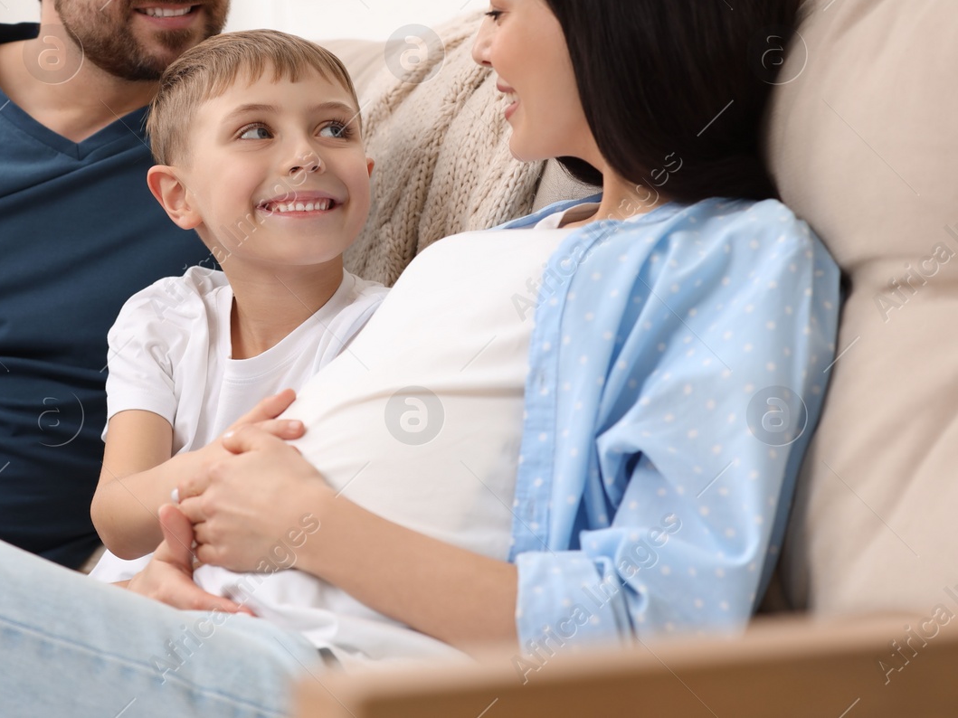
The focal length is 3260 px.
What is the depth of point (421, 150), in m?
2.121
